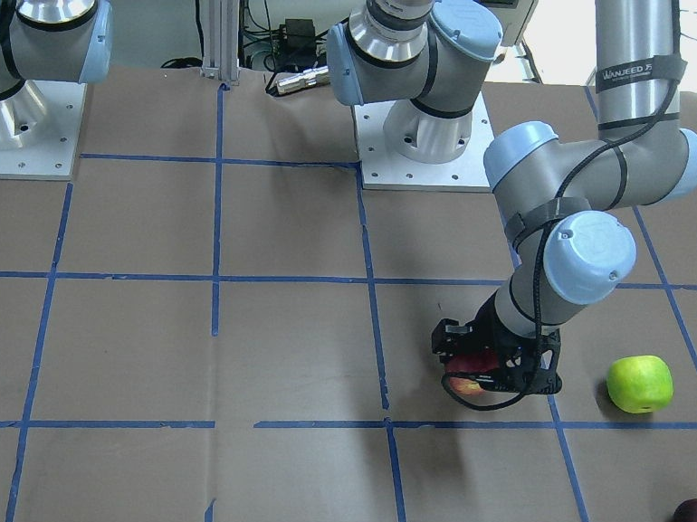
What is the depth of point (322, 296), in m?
0.963
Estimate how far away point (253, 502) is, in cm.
80.3
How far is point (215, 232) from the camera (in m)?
1.013
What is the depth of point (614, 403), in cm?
88.4
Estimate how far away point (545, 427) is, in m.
0.871
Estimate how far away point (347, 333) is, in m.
0.934
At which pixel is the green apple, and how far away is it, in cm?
(634, 384), 84.1 cm
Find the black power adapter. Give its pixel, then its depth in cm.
(298, 37), 222.9 cm
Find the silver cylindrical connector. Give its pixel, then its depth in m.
(314, 78), 1.173 m
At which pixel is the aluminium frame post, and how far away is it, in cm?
(220, 17), 108.7 cm
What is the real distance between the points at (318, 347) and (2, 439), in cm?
44.8
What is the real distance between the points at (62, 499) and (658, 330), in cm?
89.5
